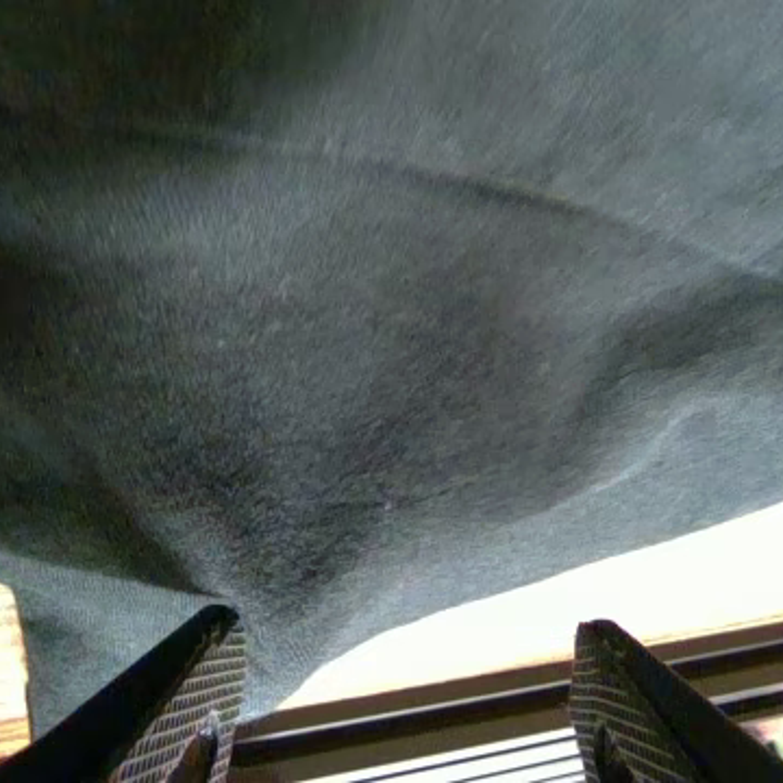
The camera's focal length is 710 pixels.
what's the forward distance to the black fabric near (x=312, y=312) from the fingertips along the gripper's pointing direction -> 0.9 inches or so.
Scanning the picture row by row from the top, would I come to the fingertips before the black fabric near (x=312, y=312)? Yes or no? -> No.
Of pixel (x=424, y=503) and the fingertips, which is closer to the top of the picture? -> Pixel (x=424, y=503) is closer to the top edge than the fingertips.
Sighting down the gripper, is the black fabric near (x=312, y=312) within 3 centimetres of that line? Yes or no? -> no
